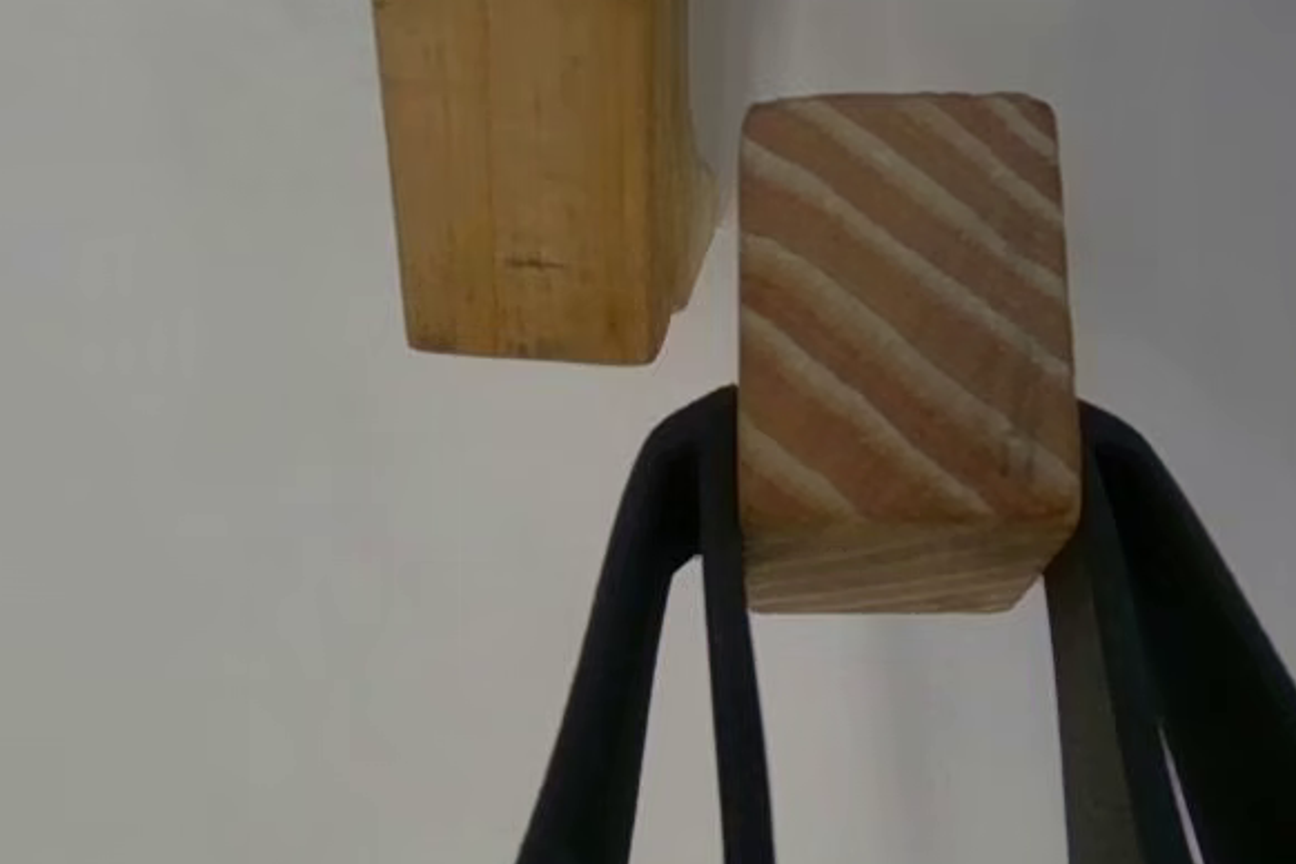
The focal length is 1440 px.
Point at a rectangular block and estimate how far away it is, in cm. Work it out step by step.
Pixel: (909, 337)
Edge pixels: (909, 94), (909, 611)
Apparent size = 611 − 94 = 517 px
Actual size ≈ 4.2 cm
Depth = focal length × actual size / apparent size = 1440 × 4.2 / 517 = 11.7 cm
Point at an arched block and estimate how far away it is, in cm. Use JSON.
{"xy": [519, 61], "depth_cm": 14.5}
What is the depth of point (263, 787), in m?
0.274
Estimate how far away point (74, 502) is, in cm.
24.3
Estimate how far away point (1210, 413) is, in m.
0.207
